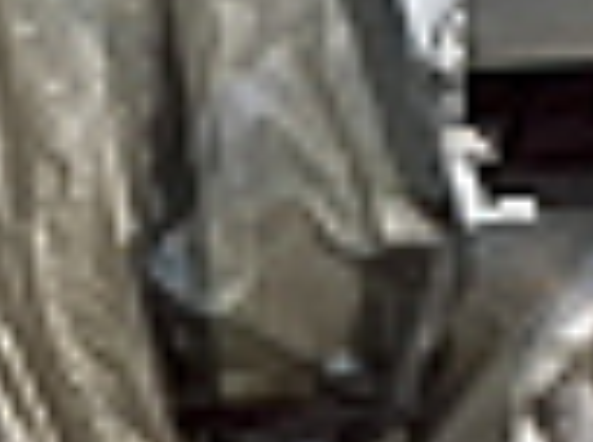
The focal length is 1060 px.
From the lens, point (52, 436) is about 11.7 cm away.
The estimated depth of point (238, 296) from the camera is 12.2 cm.
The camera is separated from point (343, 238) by 12.4 cm.
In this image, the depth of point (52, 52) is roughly 11.6 cm.
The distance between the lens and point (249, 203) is 12.1 cm.
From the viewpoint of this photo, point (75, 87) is 11.6 cm away.
